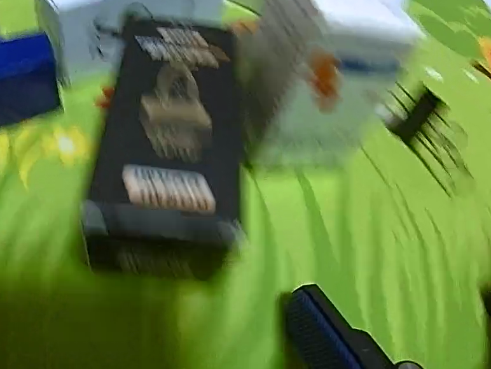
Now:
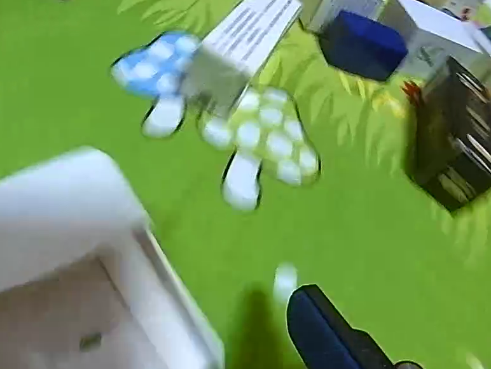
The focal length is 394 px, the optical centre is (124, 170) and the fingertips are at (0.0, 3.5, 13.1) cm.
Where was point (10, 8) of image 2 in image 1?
out of view
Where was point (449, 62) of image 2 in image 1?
[128, 29]
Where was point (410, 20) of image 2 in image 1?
[45, 6]
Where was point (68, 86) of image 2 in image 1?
out of view
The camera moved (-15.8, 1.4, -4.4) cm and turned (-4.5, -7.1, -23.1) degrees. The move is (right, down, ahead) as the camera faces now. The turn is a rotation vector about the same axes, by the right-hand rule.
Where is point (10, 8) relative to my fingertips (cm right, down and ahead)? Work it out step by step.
Same point in image 1: out of view, so can't triangulate
Depth ≈ 17.3 cm
Right of the camera ≈ -5.5 cm
Down from the camera ≈ -7.8 cm
From the fingertips = (right, down, depth) - fingertips = (-5.5, -7.8, 17.3) - (0.0, 3.5, 13.1) = (-5.5, -11.3, 4.2) cm
Between the fingers? no
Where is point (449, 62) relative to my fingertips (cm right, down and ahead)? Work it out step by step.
Same point in image 1: (128, 29)
Lens distortion: too large to triangulate
Depth ≈ 16.9 cm
Right of the camera ≈ 19.6 cm
Down from the camera ≈ -6.5 cm
From the fingertips = (right, down, depth) - fingertips = (19.6, -6.5, 16.9) - (0.0, 3.5, 13.1) = (19.6, -10.0, 3.8) cm
Between the fingers? no
